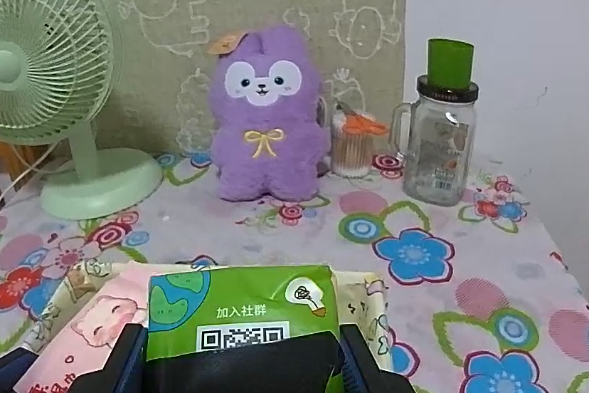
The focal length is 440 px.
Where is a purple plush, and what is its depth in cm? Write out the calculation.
Location: (269, 114)
Edges: (212, 115), (318, 112)
Size in the image = √((318 - 212)² + (115 - 112)²) = 106 px
Physical size ≈ 12.6 cm
Distance = focal length × physical size / size in the image = 440 × 12.6 / 106 = 52.3 cm
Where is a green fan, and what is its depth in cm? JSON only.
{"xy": [30, 78], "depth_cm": 37.7}
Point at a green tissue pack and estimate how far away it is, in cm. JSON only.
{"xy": [244, 377], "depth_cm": 9.9}
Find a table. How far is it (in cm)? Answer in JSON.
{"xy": [493, 306], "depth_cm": 33.8}
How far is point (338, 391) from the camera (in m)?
0.10
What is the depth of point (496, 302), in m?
0.34
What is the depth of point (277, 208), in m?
0.50
